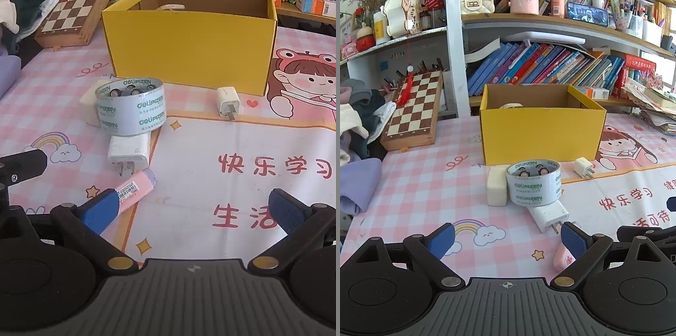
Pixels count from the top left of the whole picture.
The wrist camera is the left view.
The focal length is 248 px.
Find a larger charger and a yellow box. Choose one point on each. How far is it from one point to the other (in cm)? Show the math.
Larger charger: pixel (129, 153), depth ≈ 25.1 cm
Yellow box: pixel (191, 51), depth ≈ 32.2 cm
Gap across the image ≈ 14.5 cm
Depth gap = 32.2 - 25.1 = 7.1 cm
Total distance = √(gap across the image² + depth gap²) = √(14.5² + 7.1²) = 16.1 cm
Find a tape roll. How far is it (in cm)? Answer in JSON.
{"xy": [131, 105], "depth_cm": 25.1}
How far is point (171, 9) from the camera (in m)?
0.389
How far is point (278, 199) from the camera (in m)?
0.113
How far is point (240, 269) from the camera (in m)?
0.053
